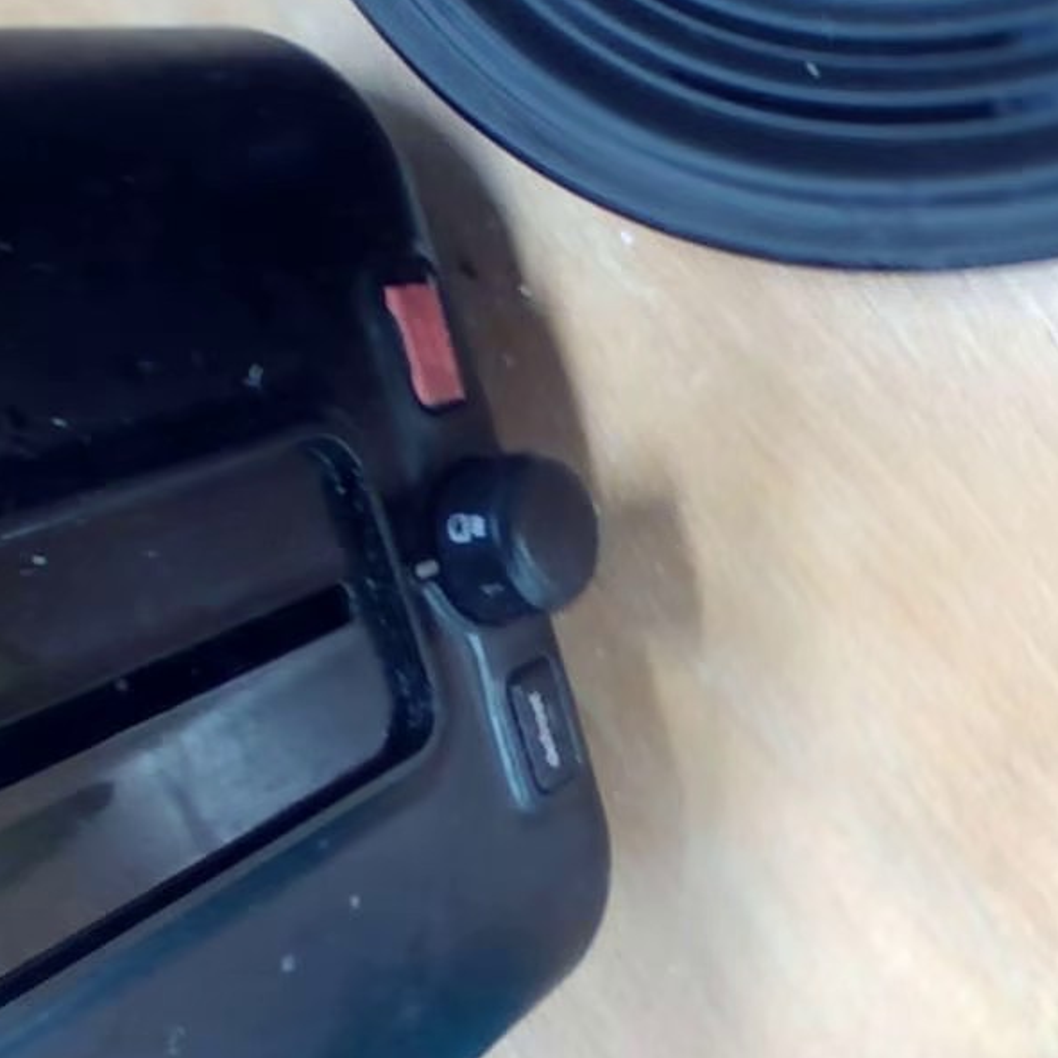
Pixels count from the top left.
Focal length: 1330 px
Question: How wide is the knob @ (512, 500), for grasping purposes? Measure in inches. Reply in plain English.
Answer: The knob @ (512, 500) is approximately 1.5 in in width.

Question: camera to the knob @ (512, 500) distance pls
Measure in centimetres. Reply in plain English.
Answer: From where the picture was taken, the knob @ (512, 500) is about 28.0 cm away.

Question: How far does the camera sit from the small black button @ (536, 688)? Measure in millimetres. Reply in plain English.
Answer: The small black button @ (536, 688) has a depth from the camera of 307 mm.

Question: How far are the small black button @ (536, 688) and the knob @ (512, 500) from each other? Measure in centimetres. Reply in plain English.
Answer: Straight-line distance, the small black button @ (536, 688) to the knob @ (512, 500): 4.9 cm.

